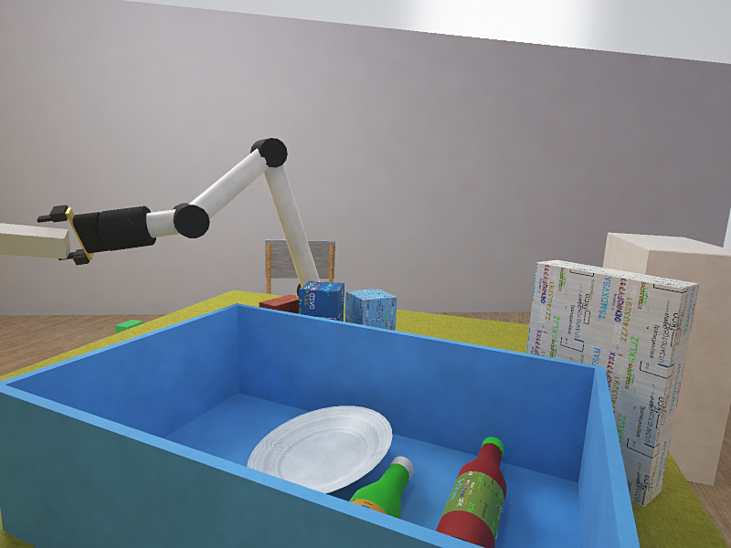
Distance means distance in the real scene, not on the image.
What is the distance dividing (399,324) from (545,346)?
66.5 centimetres

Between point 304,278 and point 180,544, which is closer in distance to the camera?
point 180,544

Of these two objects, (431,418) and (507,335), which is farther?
(507,335)

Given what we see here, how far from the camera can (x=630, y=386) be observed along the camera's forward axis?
592mm

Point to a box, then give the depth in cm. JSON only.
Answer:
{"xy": [628, 347], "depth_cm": 59.0}

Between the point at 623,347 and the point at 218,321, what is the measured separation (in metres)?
0.611

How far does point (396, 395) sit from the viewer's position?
0.725 meters

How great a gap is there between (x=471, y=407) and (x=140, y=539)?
0.447 metres

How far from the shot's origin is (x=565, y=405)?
62.4cm

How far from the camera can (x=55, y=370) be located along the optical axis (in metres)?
0.532

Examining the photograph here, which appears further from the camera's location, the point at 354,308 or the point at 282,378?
the point at 354,308

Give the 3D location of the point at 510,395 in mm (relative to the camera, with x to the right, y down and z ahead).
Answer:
(205, 172, 652)

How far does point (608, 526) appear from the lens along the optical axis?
13.86 inches

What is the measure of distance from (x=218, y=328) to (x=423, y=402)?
36.2 cm

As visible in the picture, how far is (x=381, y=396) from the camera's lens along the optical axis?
73.6 centimetres

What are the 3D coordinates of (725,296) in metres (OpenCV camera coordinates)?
(1.427, 0.089, 1.826)

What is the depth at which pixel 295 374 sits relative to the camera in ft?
2.615

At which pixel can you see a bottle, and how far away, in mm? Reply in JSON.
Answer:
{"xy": [477, 499], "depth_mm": 501}

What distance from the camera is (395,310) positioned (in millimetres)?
865

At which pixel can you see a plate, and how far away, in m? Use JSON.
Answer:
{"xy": [324, 447], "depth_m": 0.655}
